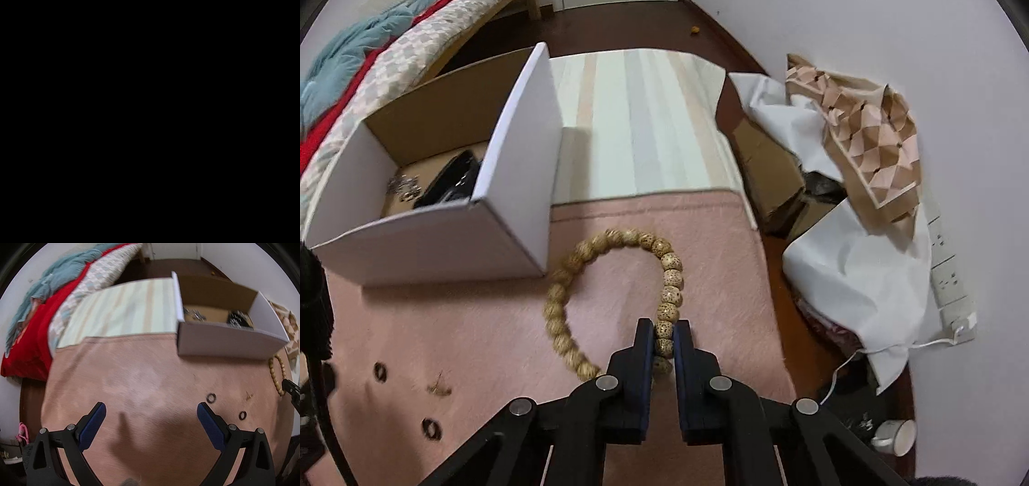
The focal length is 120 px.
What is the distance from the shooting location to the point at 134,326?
7.47 inches

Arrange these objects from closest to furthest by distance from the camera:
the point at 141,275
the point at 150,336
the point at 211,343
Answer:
the point at 211,343 → the point at 150,336 → the point at 141,275

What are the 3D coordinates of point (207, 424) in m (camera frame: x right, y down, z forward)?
(0.050, 0.048, 0.083)

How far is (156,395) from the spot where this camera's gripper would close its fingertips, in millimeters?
17

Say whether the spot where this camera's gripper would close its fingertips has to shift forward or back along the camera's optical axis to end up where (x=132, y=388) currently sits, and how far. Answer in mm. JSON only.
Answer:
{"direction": "forward", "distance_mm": 23}

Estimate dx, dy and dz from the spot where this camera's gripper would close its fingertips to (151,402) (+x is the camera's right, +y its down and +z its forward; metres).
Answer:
(0.001, 0.007, 0.013)

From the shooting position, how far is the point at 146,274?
42.47 inches

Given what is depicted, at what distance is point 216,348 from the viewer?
12.7 cm

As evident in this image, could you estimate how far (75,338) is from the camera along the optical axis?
0.210 m

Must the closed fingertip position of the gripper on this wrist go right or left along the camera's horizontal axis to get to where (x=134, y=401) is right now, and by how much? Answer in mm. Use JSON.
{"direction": "left", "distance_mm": 22}

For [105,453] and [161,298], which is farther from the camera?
[161,298]

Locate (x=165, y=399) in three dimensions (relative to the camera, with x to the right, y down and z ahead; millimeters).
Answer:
(18, 38, 142)

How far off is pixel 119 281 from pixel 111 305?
4.377ft

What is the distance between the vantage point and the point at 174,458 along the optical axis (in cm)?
11.3

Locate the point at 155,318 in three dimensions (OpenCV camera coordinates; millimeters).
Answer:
(8, -91, 190)

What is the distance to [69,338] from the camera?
0.216 meters

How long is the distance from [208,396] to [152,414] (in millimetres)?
76

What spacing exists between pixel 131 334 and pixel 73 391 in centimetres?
14.5

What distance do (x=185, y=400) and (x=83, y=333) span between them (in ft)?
0.771

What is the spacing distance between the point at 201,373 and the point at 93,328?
219 millimetres

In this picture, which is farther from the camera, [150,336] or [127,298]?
[127,298]

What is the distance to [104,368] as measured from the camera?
0.559 feet

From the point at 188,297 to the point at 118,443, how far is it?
265 mm

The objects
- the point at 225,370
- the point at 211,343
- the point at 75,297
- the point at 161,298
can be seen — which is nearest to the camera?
the point at 211,343

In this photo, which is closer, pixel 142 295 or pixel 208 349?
pixel 208 349

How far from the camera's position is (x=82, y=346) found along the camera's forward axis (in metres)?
0.189

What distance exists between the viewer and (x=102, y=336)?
0.633 feet
